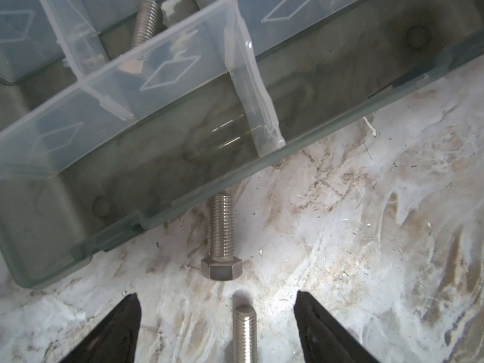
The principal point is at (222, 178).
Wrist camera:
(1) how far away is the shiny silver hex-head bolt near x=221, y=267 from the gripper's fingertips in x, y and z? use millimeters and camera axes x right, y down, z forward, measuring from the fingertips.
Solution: 2, -7, 30
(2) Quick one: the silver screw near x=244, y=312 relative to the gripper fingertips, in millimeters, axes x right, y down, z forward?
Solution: 17, 24, 41
